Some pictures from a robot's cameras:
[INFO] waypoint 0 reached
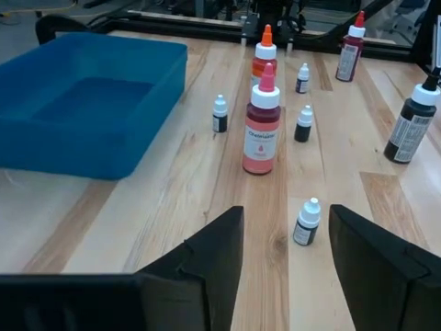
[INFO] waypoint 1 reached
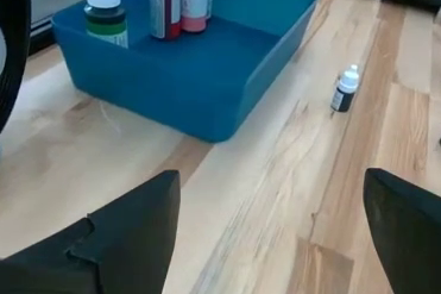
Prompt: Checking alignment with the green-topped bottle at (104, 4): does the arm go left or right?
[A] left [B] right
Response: A

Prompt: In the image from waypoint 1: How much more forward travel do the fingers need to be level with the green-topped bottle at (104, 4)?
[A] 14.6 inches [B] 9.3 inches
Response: B

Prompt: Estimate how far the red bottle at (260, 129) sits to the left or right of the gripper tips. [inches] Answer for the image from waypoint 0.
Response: left: 0.5 inches

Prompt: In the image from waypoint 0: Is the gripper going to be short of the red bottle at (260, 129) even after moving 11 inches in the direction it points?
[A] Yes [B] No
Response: B

